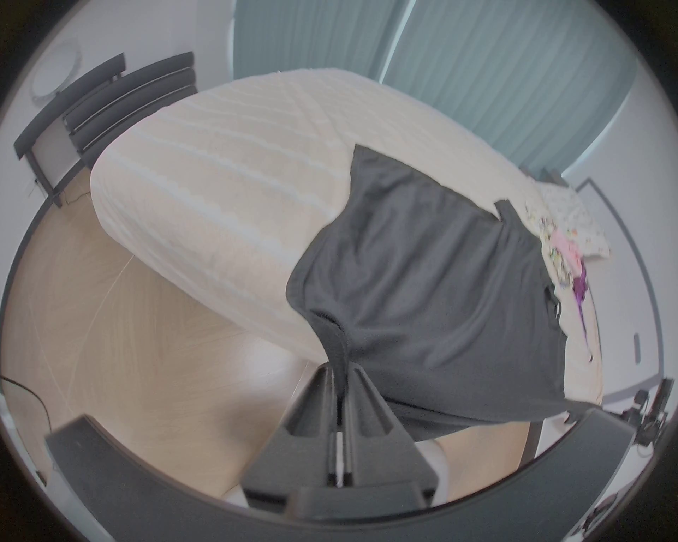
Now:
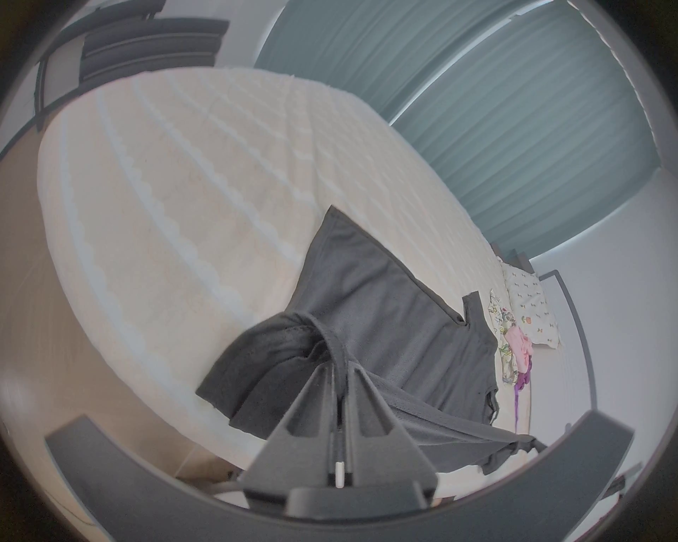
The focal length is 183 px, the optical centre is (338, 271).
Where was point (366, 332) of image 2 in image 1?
[409, 212]
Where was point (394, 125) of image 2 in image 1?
[384, 82]
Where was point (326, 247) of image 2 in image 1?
[362, 166]
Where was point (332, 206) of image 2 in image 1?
[356, 145]
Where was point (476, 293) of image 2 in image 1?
[507, 201]
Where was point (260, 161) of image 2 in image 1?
[294, 131]
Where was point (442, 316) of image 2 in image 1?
[475, 210]
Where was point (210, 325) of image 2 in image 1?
[302, 213]
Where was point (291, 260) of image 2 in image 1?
[341, 176]
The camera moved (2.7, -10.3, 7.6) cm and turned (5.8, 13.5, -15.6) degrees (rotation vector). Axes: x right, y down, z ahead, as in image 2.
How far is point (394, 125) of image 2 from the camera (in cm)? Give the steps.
Match in image 1: (384, 82)
Lens distortion: too large to triangulate
Depth: about 118.5 cm
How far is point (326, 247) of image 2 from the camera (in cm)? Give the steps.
Match in image 1: (362, 166)
Lens distortion: too large to triangulate
Depth: about 21.1 cm
